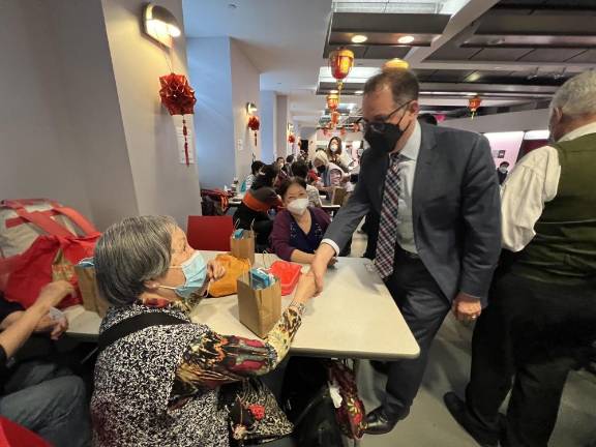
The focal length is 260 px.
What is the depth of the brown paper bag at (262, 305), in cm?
106.8
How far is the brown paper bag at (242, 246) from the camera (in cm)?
157.1
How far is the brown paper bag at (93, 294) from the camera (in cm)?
122.9
